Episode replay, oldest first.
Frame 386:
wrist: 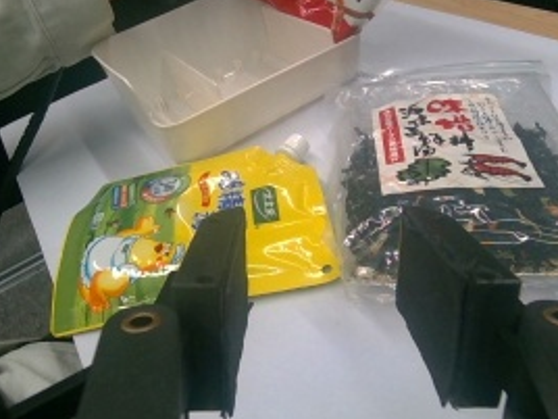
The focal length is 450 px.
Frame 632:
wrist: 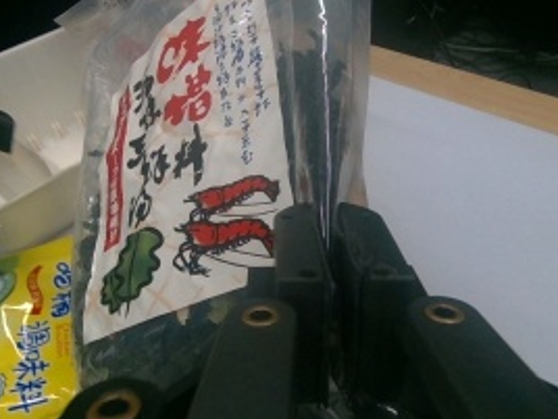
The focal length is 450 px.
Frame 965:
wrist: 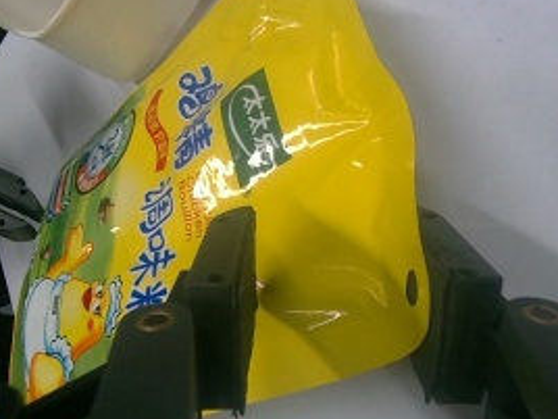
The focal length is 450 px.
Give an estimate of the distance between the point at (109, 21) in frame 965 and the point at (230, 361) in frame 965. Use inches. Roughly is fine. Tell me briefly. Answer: Roughly 7 inches.
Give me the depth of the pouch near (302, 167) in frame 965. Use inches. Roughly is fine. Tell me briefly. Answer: Depth: 4 inches.
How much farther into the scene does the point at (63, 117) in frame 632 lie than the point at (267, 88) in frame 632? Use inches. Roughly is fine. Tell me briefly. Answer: Just about 11 inches.
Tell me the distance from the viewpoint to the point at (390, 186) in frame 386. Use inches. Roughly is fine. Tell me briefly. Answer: Looks like 12 inches.
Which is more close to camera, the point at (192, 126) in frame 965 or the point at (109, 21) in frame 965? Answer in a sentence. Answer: The point at (192, 126) in frame 965 is closest.
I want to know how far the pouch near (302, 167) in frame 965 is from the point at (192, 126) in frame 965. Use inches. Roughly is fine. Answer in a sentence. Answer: My estimate is 3 inches.
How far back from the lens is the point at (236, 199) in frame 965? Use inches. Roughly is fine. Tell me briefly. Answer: Maybe 5 inches.
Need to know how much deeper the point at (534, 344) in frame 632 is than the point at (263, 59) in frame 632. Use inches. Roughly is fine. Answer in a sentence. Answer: The point at (534, 344) in frame 632 sits 3 inches further back.
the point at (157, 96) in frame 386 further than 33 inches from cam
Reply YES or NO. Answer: NO.
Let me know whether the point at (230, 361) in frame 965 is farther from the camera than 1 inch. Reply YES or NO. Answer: YES.
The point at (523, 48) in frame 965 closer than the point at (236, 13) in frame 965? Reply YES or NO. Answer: YES.
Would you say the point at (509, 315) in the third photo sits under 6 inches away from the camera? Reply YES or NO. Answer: YES.
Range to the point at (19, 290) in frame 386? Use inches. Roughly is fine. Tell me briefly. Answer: About 52 inches from the camera.
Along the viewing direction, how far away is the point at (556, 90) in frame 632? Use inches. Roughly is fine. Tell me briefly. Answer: 60 inches.
